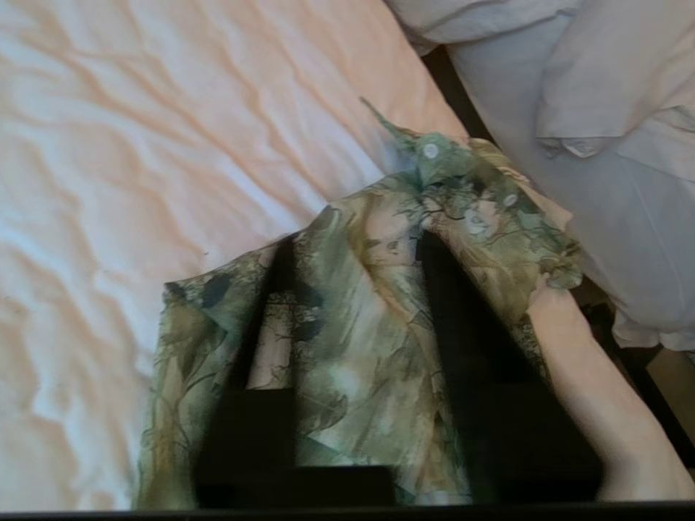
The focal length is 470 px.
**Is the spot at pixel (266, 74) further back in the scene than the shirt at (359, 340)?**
yes

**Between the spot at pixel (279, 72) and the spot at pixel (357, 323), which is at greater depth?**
the spot at pixel (279, 72)

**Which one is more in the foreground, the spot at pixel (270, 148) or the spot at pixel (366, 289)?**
the spot at pixel (366, 289)

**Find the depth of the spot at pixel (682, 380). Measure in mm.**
1443 millimeters

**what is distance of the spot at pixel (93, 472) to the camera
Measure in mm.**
271 millimeters

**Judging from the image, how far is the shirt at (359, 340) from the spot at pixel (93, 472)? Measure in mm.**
185 millimeters

